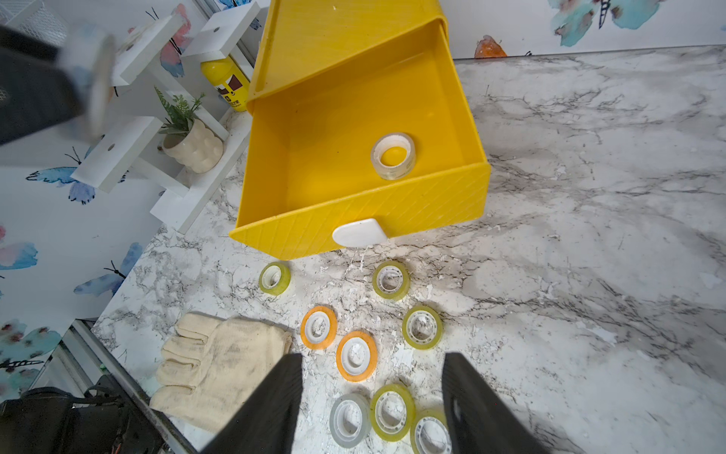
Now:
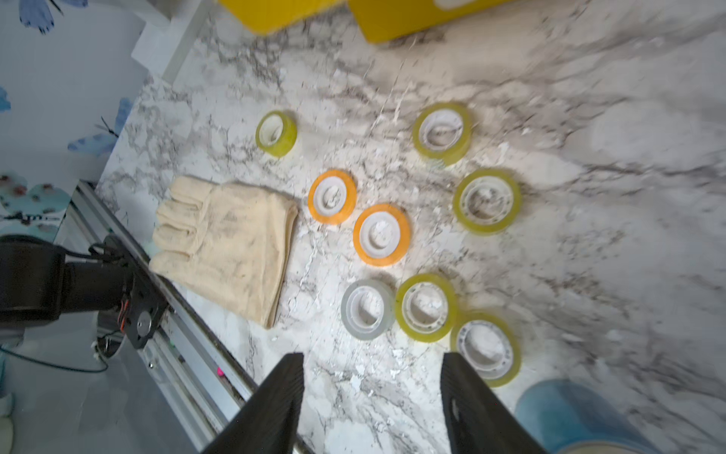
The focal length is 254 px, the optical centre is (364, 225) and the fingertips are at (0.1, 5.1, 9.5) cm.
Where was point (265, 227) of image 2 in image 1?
[265, 356]
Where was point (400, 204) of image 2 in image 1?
[368, 330]
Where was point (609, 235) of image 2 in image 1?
[496, 344]
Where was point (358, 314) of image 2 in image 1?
[343, 426]
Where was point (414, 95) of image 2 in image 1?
[372, 252]
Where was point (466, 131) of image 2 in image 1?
[406, 278]
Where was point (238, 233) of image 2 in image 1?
[240, 363]
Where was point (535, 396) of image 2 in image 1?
out of view
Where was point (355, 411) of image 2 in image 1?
out of view
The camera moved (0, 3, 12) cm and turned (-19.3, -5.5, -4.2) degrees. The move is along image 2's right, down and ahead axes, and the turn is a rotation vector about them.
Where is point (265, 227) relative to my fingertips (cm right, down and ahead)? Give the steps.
In image 1: (265, 356)
Lens distortion: small
Without the rotation = (265, 356) rotated by (19.3, 5.5, 4.2) degrees = (295, 253)
Shift in x = 295 - 265 = 30 px
Pixels from centre = 295 - 364 = -69 px
Depth = (focal length * move right - pixels from centre * move ahead) / shift = (254 * 0 - (-69) * 12) / 30 = (0 - (-828)) / 30 = 828 / 30 = 27.6 cm
Right of the camera = (x - centre x) * depth / focal length = (265 - 364) * 27.6 / 254 = -10.8 cm
Down from the camera = (y - centre y) * depth / focal length = (227 - 225) * 27.6 / 254 = 0.2 cm
From the fingertips = (right, down, depth) - fingertips = (-10.8, 0.2, 27.6) - (0.1, 5.1, 9.5) = (-10.9, -4.9, 18.1) cm
Would closing now pinch that exact spot? no
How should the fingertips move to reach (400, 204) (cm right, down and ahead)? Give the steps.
In image 1: (368, 330)
Lens distortion: small, but non-square pixels can throw off triangulation
Depth: about 23.7 cm
Right of the camera: about 3.3 cm
Down from the camera: about -1.8 cm
From the fingertips = (right, down, depth) - fingertips = (3.3, -1.8, 23.7) - (0.1, 5.1, 9.5) = (3.2, -6.9, 14.2) cm
Would closing now pinch that exact spot? no
